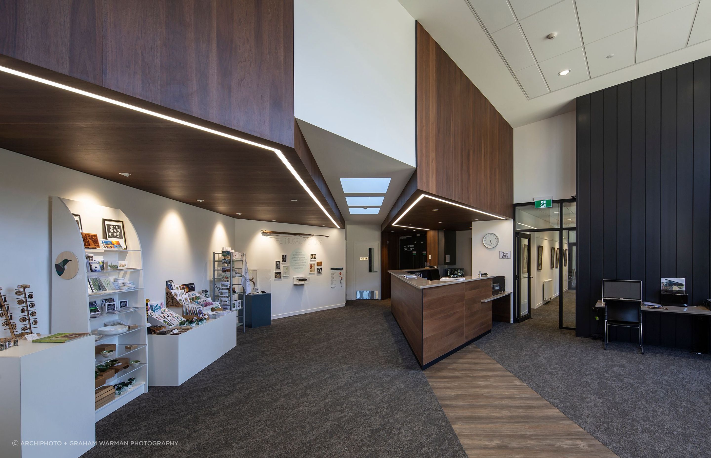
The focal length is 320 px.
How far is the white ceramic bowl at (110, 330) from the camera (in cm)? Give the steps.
Edge pixels: (97, 331), (127, 328)
Physical size ~ 35.6 cm
Size in the image = sqrt((127 - 97)**2 + (331 - 328)**2) = 30 px
Depth = focal length * physical size / size in the image = 320 * 35.6 / 30 = 379.7 cm
